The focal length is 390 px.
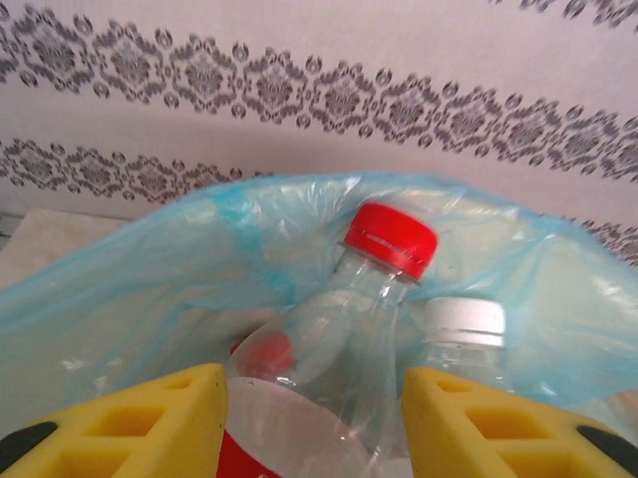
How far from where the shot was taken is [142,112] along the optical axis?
0.358 meters

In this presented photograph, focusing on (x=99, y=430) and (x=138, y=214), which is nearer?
(x=99, y=430)

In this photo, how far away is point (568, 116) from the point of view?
0.353m

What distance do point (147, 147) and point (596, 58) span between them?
40.5 centimetres

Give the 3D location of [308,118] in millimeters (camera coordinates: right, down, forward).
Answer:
(-4, -115, 361)

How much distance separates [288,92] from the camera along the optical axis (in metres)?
0.340

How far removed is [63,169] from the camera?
0.414 m

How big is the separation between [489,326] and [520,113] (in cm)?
27.7

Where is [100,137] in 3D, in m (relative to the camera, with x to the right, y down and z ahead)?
(-0.208, -0.102, 0.381)

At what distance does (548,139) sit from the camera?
1.223ft

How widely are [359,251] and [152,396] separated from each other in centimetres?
8.2

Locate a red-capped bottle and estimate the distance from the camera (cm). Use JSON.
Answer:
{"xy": [344, 335], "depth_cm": 13.8}

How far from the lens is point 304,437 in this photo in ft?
0.410

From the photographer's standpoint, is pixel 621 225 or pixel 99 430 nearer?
pixel 99 430

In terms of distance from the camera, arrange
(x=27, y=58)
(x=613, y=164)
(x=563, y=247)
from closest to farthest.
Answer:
(x=563, y=247), (x=27, y=58), (x=613, y=164)

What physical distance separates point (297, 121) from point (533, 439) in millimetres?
339

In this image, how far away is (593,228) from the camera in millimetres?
472

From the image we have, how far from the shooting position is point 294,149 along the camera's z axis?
0.390 meters
